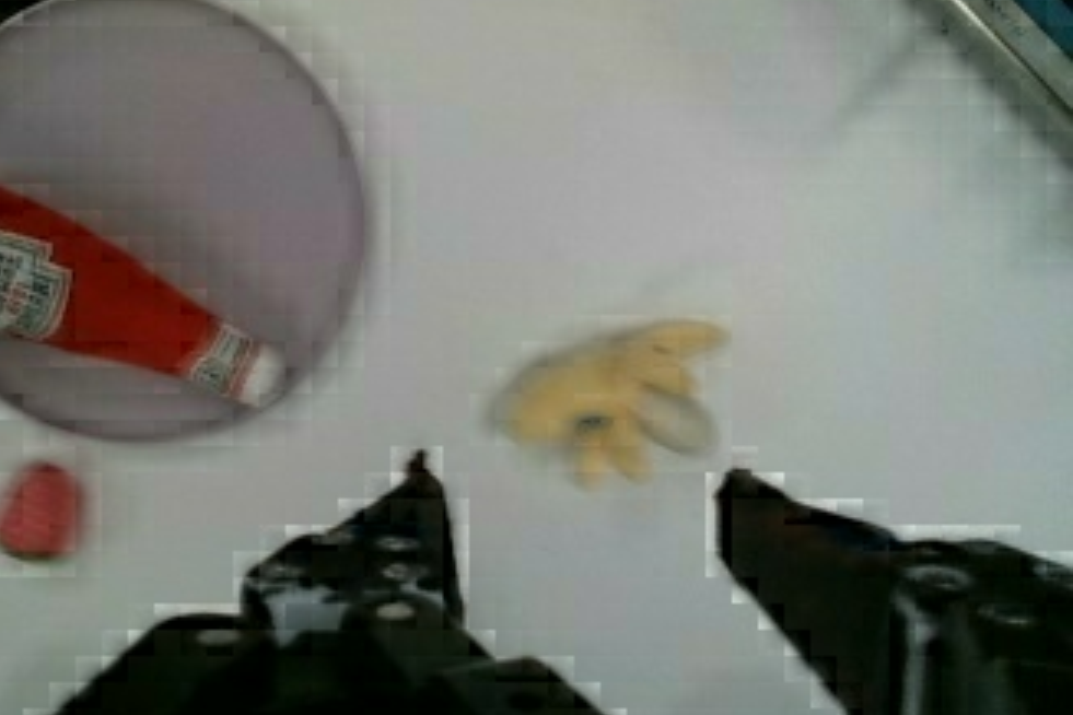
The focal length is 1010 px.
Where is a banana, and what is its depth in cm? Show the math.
Position in the image: (611, 398)
Endpoints: (596, 334), (635, 477)
Size in the image = √((635 - 596)² + (477 - 334)²) = 148 px
Physical size ≈ 8.3 cm
Depth = focal length · physical size / size in the image = 1010 · 8.3 / 148 = 56.6 cm
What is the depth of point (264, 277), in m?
0.569
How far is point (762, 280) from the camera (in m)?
0.576
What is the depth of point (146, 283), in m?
0.539
